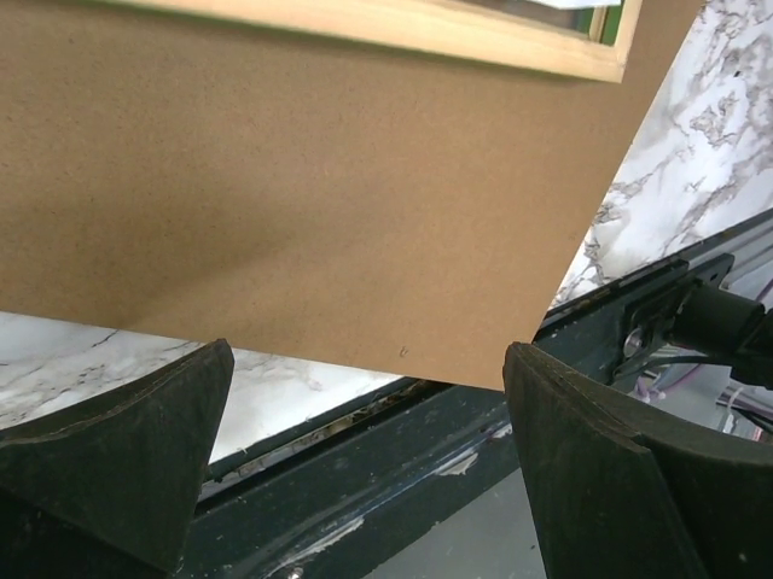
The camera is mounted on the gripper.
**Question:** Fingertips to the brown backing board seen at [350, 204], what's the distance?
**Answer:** Around 7.7 cm to the brown backing board seen at [350, 204].

